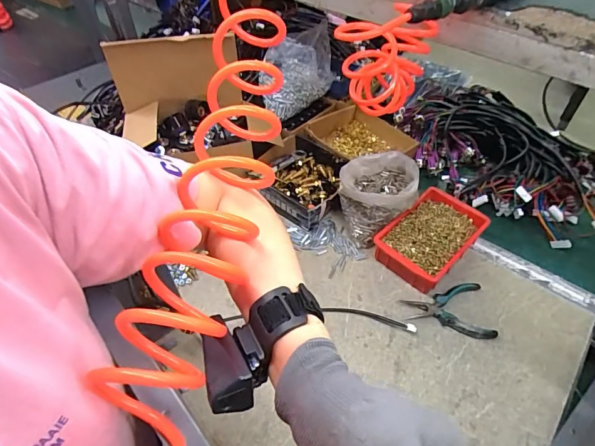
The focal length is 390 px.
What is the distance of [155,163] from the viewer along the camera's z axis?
303 millimetres

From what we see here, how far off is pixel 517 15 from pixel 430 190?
0.341 metres

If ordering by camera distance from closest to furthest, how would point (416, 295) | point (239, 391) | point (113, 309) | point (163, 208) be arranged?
point (239, 391), point (163, 208), point (113, 309), point (416, 295)

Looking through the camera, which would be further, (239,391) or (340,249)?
(340,249)

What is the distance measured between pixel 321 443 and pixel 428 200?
650 mm

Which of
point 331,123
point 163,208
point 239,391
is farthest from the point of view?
point 331,123

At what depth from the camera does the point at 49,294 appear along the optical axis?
0.818ft

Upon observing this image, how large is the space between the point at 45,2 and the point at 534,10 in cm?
182.9

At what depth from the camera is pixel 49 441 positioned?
22.8 centimetres

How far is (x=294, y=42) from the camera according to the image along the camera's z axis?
2.717 ft

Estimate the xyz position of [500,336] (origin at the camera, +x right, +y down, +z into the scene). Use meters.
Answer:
(0.337, 0.189, 0.655)

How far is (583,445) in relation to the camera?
53.8cm

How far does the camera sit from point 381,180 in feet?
2.577

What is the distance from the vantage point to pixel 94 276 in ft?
0.977

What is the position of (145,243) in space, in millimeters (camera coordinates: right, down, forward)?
(-112, 15, 290)

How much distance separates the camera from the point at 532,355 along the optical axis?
0.632 metres

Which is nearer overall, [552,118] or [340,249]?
[340,249]

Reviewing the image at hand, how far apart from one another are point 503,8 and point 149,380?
636 millimetres

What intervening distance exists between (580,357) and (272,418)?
19.55 inches

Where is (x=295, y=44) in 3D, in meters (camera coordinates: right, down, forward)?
(-0.005, -0.377, 0.832)

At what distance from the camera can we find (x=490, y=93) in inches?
40.17

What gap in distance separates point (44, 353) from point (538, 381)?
2.174ft

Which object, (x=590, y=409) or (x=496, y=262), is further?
(x=496, y=262)
